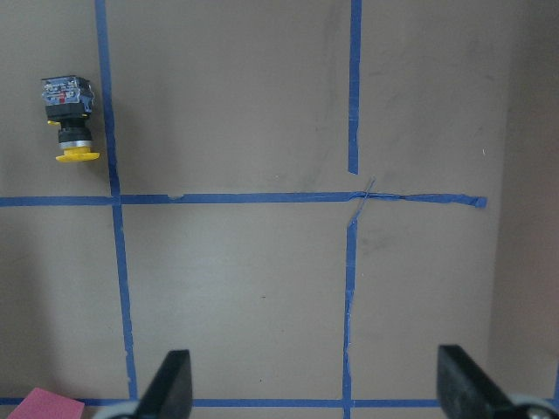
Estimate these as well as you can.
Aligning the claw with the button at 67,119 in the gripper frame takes 21.1 cm to the left and 12.0 cm up.
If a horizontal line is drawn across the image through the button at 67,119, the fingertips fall below it.
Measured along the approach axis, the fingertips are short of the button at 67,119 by 22.4 cm.
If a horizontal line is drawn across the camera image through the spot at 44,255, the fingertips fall below it.
